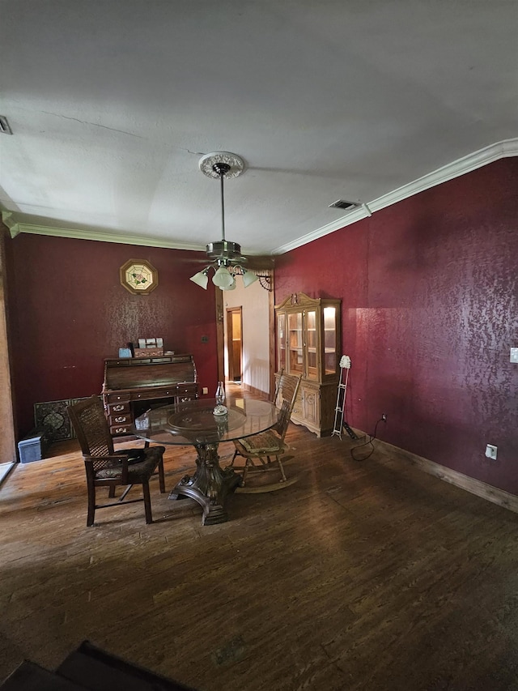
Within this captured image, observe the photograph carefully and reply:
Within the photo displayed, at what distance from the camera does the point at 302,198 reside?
307 cm

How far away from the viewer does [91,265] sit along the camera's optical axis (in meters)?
4.14

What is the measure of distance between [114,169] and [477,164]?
302cm

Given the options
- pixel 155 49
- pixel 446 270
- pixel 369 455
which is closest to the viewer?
pixel 155 49

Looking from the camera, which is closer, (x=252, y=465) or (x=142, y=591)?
(x=142, y=591)

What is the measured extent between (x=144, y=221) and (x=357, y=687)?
14.2ft

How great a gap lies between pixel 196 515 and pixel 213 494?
21 cm

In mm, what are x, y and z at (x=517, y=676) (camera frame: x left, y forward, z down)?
(-1094, 1230, 1401)

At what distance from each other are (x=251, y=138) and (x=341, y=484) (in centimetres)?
293

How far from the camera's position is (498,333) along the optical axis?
7.68 feet

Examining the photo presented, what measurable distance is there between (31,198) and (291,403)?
10.9ft

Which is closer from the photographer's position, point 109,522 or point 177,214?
point 109,522

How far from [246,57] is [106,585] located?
2949 millimetres

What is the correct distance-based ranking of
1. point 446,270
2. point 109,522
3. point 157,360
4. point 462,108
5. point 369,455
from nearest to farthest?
point 462,108 → point 109,522 → point 446,270 → point 369,455 → point 157,360

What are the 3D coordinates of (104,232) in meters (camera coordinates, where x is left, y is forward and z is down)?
(2.17, 4.09, -1.59)

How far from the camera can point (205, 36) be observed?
134 cm

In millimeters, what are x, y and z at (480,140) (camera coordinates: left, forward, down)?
(-1658, 2178, -1534)

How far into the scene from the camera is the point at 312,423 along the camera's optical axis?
3.92 metres

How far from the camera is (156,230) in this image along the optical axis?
4066 mm

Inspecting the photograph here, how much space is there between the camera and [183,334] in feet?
15.8

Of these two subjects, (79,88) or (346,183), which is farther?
(346,183)

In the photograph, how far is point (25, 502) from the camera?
2.52 m

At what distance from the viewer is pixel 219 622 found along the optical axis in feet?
4.82
